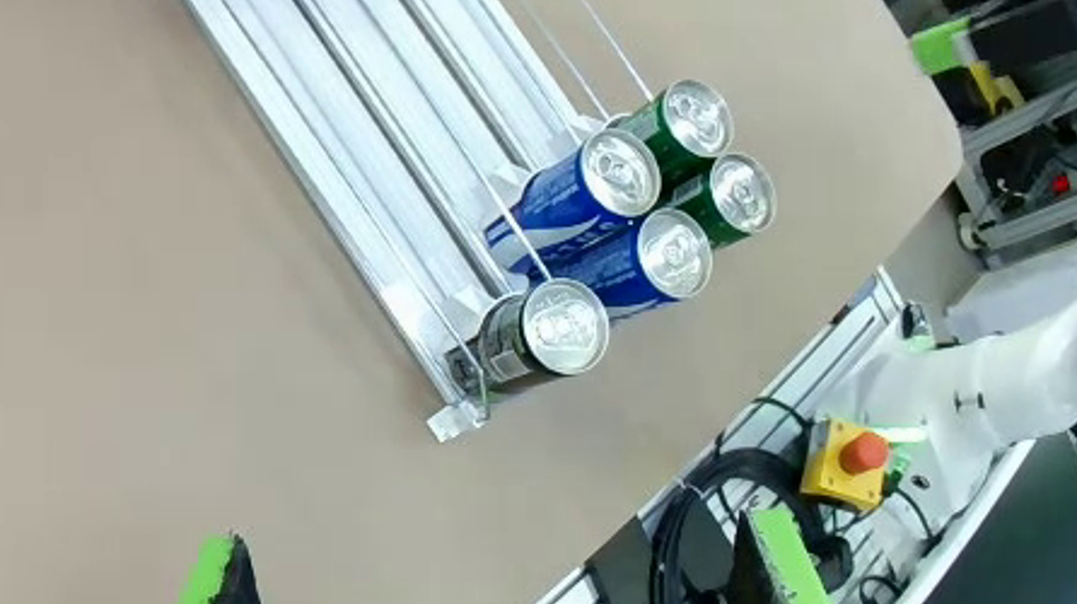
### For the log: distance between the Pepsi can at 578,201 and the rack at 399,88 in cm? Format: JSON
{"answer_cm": 17.8}

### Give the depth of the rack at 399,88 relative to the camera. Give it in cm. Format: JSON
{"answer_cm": 59.5}

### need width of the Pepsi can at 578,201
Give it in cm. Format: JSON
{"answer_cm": 4.9}

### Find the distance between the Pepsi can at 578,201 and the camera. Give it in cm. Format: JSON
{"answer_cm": 48.3}

